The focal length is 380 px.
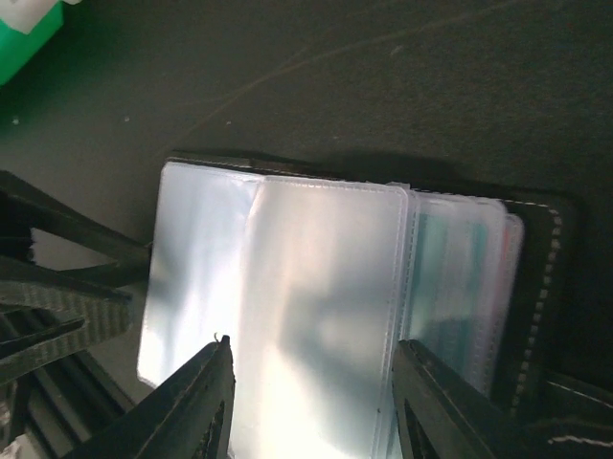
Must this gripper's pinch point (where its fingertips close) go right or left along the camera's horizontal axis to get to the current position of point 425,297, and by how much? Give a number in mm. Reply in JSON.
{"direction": "right", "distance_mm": 28}

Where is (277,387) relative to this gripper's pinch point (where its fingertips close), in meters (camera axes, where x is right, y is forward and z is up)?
(-0.011, 0.022, -0.016)

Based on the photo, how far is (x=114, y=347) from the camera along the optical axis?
0.203 metres

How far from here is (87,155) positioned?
0.725ft

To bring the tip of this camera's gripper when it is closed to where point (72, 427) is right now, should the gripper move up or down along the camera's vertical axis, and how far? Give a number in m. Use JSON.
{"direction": "down", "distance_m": 0.089}

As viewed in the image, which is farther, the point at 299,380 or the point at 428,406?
the point at 299,380

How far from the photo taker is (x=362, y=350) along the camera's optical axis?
101 mm

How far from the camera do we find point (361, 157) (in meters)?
0.118

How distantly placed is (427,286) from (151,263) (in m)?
0.132

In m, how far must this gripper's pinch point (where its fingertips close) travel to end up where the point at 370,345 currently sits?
0.016

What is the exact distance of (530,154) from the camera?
92mm

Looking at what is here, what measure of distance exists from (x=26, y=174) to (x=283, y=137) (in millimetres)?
242

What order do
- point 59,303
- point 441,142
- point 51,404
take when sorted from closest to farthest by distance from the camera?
point 441,142
point 59,303
point 51,404

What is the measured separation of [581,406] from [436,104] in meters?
0.083

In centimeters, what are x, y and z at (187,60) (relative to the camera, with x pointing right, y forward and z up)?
(-5.2, 16.8, 7.7)

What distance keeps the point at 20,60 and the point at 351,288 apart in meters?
0.289

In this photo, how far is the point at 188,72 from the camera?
0.168m

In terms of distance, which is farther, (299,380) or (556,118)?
(299,380)

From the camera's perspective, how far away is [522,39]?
9.3cm

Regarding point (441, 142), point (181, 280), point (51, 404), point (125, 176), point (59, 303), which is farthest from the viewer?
point (51, 404)

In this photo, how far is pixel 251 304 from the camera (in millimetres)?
126

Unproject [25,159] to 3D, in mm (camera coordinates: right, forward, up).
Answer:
(-207, 276, 53)

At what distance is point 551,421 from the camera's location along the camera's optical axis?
0.088 m

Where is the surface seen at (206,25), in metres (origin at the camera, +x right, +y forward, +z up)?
(-0.042, 0.161, 0.089)

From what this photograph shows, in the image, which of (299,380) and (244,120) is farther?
(244,120)

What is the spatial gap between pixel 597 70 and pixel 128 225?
19.5cm

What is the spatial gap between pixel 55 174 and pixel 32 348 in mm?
157
